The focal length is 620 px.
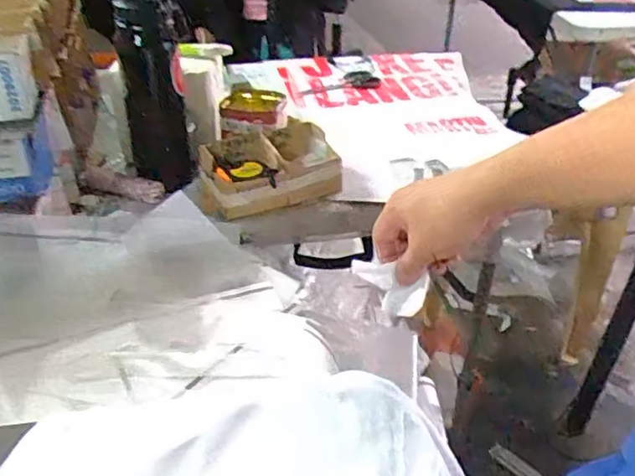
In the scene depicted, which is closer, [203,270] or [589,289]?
[203,270]

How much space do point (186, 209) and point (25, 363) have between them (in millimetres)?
245

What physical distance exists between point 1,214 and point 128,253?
5.54 inches

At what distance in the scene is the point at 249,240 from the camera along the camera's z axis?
846mm

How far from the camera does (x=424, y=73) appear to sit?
124.1 cm

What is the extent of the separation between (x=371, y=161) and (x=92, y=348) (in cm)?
46.3

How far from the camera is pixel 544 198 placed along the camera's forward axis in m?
0.458

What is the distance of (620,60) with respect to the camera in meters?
1.809

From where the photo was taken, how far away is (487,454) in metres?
1.317

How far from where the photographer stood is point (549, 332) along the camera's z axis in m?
1.683

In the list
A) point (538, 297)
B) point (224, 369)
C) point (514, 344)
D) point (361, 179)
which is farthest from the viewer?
point (538, 297)

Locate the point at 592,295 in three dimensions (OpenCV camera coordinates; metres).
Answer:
(0.766, 0.160, 1.730)

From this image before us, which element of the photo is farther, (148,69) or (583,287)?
(583,287)

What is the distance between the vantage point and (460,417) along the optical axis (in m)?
1.379

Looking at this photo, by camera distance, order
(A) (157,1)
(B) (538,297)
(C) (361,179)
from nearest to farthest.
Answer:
(A) (157,1)
(C) (361,179)
(B) (538,297)

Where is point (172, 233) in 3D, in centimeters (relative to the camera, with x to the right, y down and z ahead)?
(-17.5, -0.6, 75.2)

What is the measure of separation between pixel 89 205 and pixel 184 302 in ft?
0.765

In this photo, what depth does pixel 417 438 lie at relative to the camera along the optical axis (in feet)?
1.436

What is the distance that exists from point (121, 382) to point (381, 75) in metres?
0.820

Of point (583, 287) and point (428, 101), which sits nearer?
point (428, 101)

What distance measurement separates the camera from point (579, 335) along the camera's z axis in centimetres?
164.4

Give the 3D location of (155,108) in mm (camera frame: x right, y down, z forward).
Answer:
(-228, -182, 873)

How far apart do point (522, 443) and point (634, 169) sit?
3.449 ft
